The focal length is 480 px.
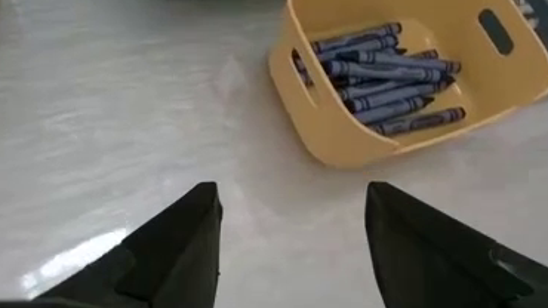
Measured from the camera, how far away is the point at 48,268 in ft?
0.673

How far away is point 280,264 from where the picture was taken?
0.813 ft

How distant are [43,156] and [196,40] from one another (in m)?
0.110

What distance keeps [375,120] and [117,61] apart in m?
0.153

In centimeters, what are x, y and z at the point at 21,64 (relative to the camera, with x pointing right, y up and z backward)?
(-12.8, 4.5, -23.3)

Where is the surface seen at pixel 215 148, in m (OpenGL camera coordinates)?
(-0.032, 0.003, -0.259)

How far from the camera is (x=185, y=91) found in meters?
0.265

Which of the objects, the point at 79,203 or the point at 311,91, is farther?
the point at 311,91

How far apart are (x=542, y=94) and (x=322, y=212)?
14.4 cm

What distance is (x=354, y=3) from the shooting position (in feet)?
0.968

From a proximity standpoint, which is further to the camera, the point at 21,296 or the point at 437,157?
the point at 437,157

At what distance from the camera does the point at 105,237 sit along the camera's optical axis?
219mm

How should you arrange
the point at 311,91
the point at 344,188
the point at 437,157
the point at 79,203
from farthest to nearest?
the point at 437,157
the point at 344,188
the point at 311,91
the point at 79,203

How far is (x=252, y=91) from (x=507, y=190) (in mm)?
182

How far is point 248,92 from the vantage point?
28.0cm

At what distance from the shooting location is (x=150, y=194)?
0.235 metres

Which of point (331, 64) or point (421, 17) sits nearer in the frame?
point (331, 64)

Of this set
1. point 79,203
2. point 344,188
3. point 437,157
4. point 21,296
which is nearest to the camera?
point 21,296

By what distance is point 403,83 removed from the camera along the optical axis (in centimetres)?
31.0

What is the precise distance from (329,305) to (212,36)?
0.544 feet

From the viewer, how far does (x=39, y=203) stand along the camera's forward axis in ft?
0.700

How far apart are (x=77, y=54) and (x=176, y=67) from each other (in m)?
0.054

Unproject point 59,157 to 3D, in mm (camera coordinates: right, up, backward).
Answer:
(-103, -2, -224)
